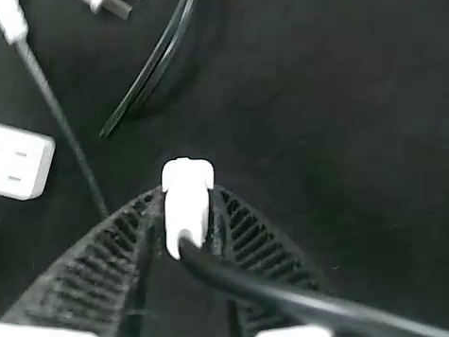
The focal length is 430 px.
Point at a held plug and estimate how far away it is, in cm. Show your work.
Position in the image: (184, 224)
Endpoints: (164, 208), (209, 208)
Size in pixels = 209 - 164 = 45 px
Actual size ~ 1.3 cm
Distance from the camera = focal length * actual size / size in pixels = 430 * 1.3 / 45 = 12.4 cm
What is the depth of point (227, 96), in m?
0.218
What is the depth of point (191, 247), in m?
0.109
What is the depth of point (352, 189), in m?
0.219
